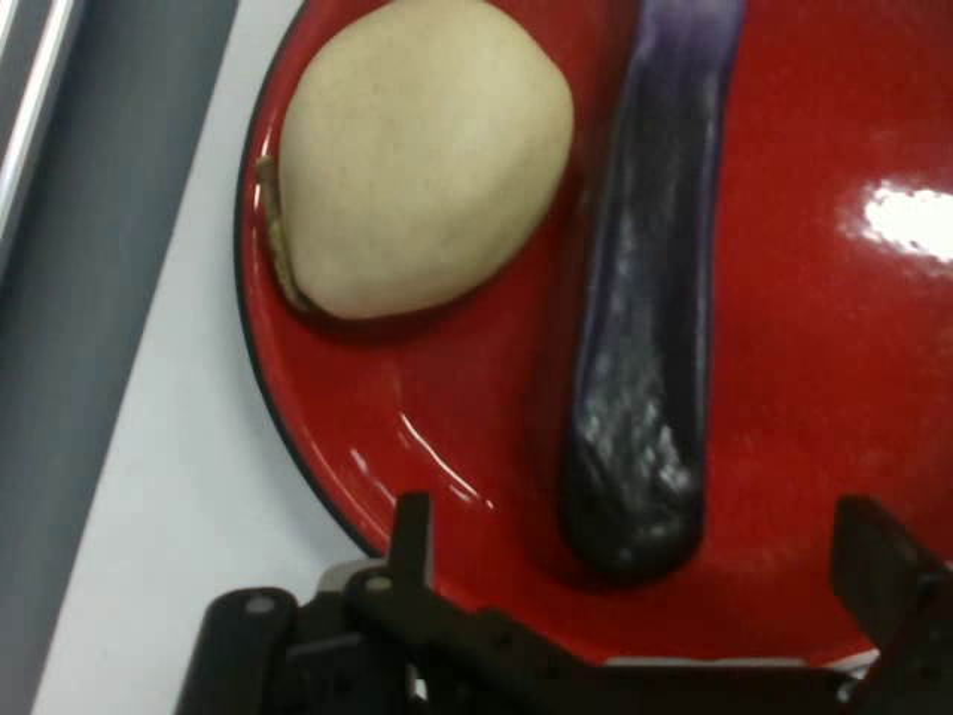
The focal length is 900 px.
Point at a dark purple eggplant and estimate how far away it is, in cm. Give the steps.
Pixel: (648, 298)
Edge pixels: (586, 284), (710, 294)
Size in pixels = sqrt((710 - 586)**2 + (294 - 284)**2) = 124 px
True size ~ 3.2 cm
Distance = focal length * true size / size in pixels = 900 * 3.2 / 124 = 23.2 cm
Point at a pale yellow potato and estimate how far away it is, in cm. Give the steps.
Pixel: (425, 158)
Edge pixels: (258, 160), (568, 160)
Size in pixels = 568 - 258 = 310 px
True size ~ 8.3 cm
Distance = focal length * true size / size in pixels = 900 * 8.3 / 310 = 24.1 cm
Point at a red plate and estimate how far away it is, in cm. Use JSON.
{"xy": [833, 371], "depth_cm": 25.5}
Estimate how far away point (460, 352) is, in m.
0.274
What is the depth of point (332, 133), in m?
0.223
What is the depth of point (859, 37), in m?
0.267
